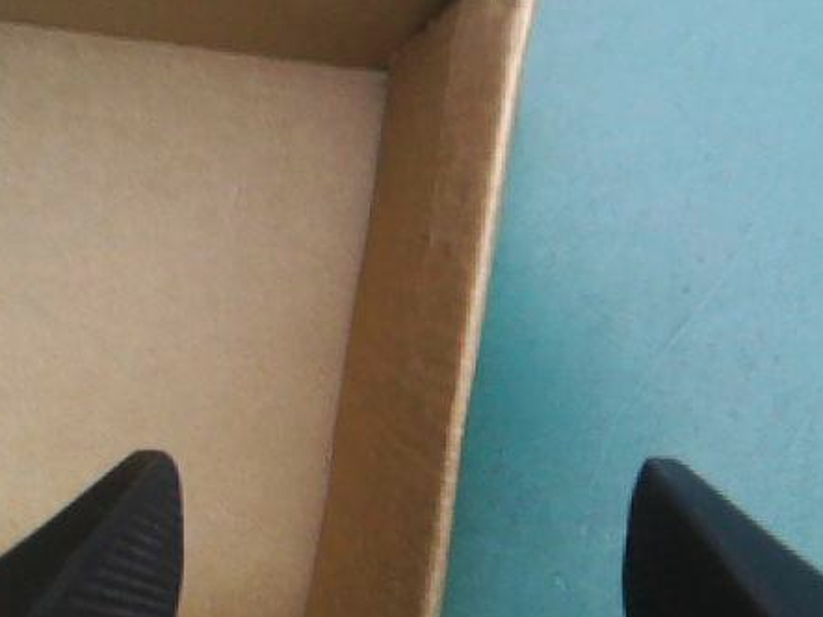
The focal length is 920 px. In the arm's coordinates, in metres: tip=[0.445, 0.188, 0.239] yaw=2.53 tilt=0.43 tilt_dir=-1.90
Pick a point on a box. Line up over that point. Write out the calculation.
Box: at (149, 183)
Going straight down, the gripper lands at: (458, 415)
Offset right in the image ≈ -0.092 m
Offset up in the image ≈ 0.066 m
Image right, in the arm's axes = (cos(yaw), sin(yaw)) = (cos(2.53), sin(2.53)) = (-0.819, 0.574)
Image up, in the arm's axes = (-sin(yaw), cos(yaw)) = (-0.574, -0.819)
Move = offset right · image right + offset up · image up = -0.092 · (-0.819, 0.574) + 0.066 · (-0.574, -0.819) = (0.037, -0.107) m
Target = tip + move = (0.445, 0.188) + (0.037, -0.107) = (0.482, 0.081) m
Distance to move = √(0.037² + (-0.107)²) = 0.113 m
Already lined up (within 0.02 m)? 0.113 ≥ 0.02, so no
